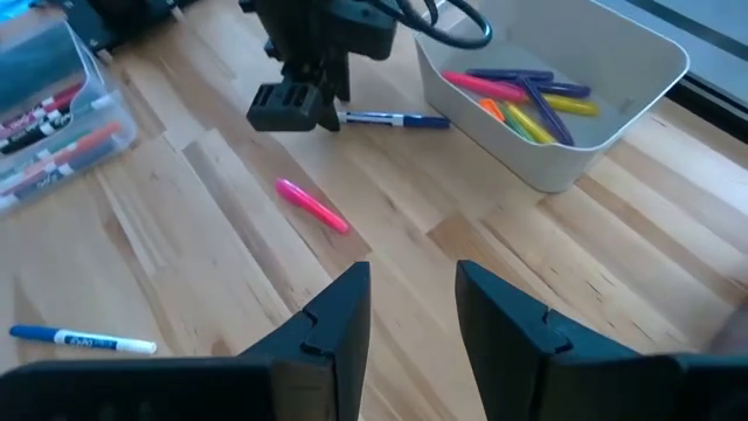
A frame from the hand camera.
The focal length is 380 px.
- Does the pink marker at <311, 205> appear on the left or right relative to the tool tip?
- Left.
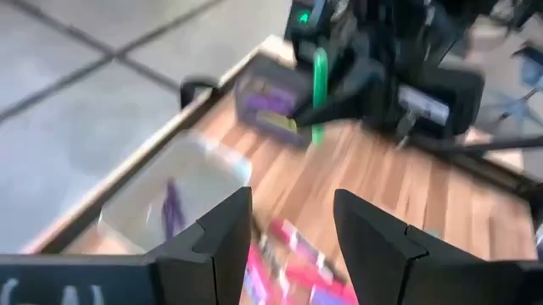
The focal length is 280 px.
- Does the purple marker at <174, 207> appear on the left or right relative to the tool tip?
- Left.
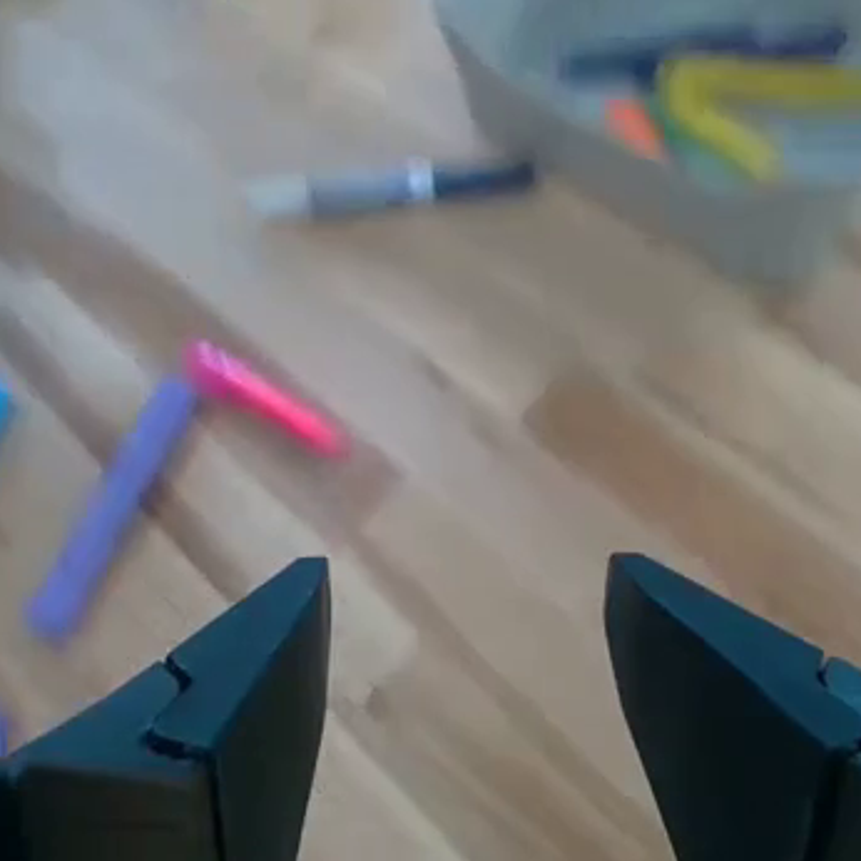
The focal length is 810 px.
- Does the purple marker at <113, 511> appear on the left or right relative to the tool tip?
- Left.
